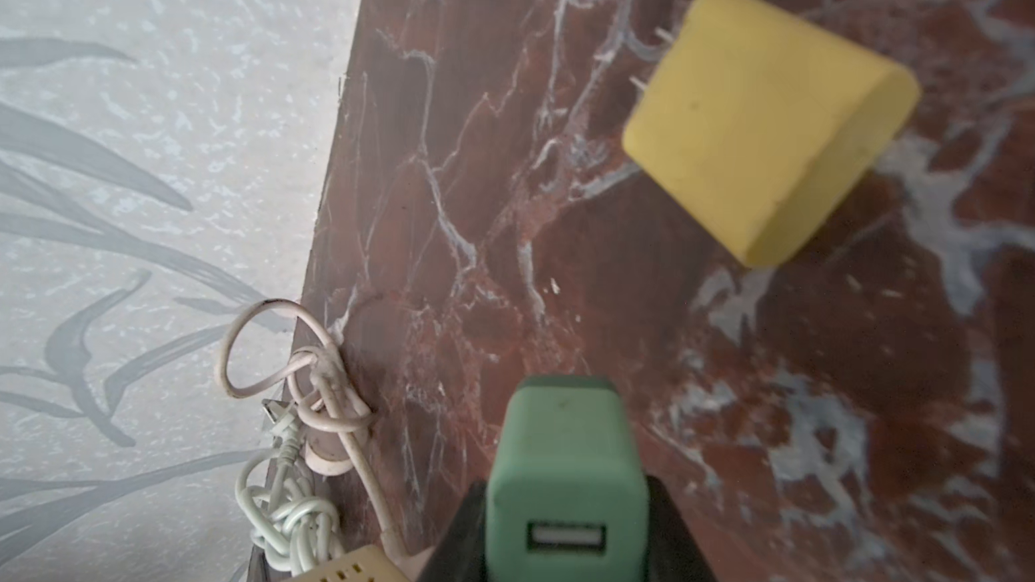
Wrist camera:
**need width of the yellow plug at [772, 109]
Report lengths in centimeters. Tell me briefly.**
Something like 4.7 cm.

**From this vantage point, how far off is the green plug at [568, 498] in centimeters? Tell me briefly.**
Close to 7.0 cm.

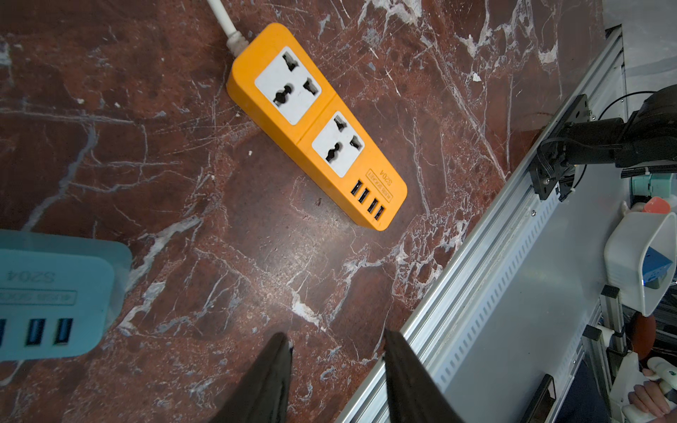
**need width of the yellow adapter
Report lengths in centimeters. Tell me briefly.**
Something like 5.4 cm.

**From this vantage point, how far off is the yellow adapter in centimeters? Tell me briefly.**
Close to 15.2 cm.

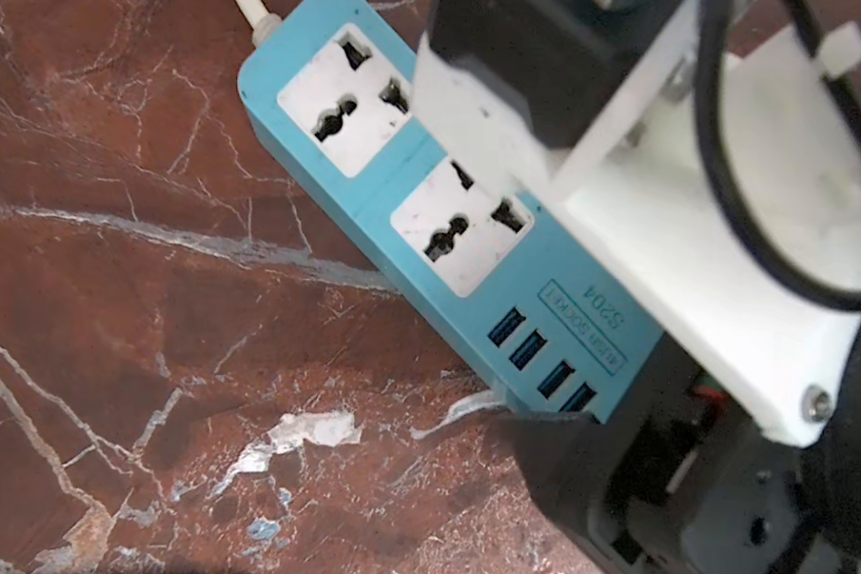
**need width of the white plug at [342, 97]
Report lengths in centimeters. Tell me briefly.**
Something like 3.4 cm.

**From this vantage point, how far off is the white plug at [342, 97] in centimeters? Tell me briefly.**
Close to 19.9 cm.

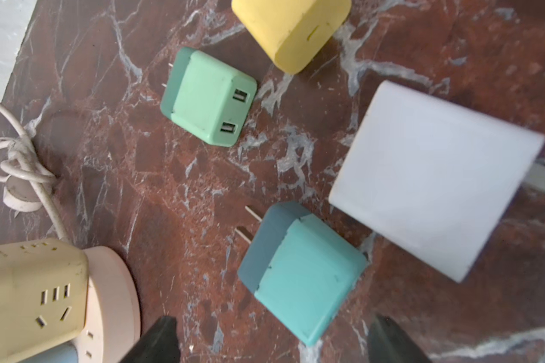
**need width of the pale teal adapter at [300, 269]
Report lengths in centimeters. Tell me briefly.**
Something like 4.5 cm.

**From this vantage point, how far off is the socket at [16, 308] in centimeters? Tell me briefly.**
Close to 16.9 cm.

